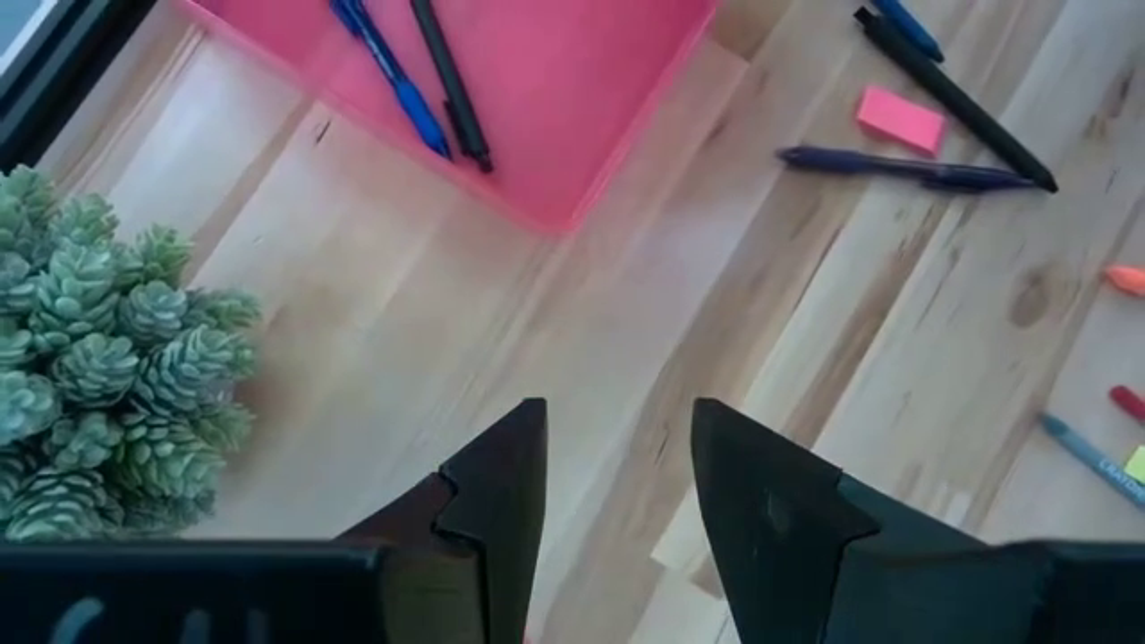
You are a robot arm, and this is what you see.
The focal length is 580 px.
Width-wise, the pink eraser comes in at 24 millimetres.
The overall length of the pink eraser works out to 49 millimetres.
